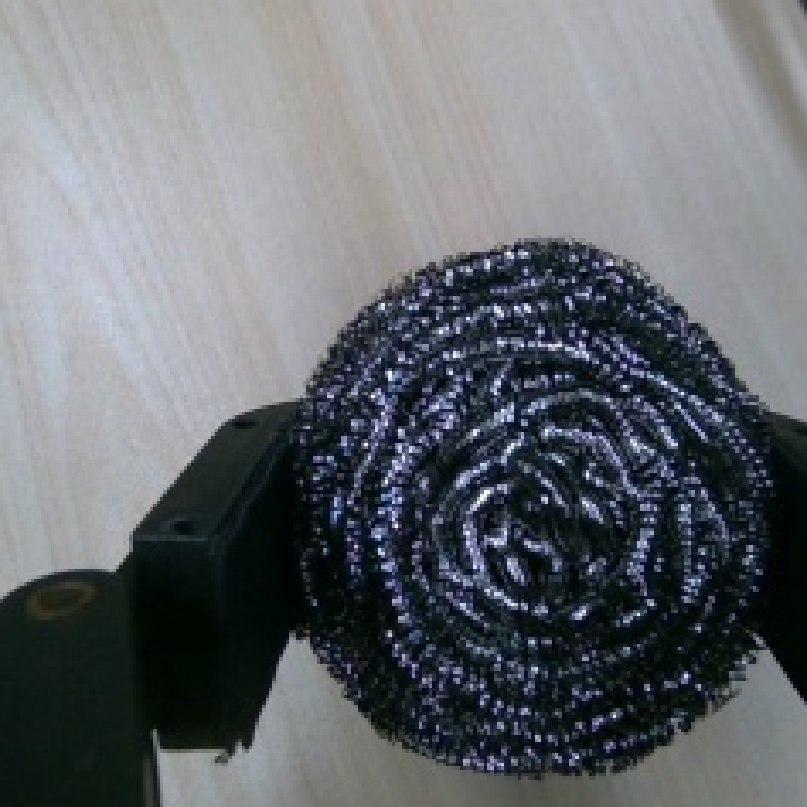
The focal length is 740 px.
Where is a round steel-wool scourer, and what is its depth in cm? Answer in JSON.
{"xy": [529, 434], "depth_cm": 6.6}
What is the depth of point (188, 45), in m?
0.154
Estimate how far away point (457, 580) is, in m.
0.066
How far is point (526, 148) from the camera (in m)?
0.153
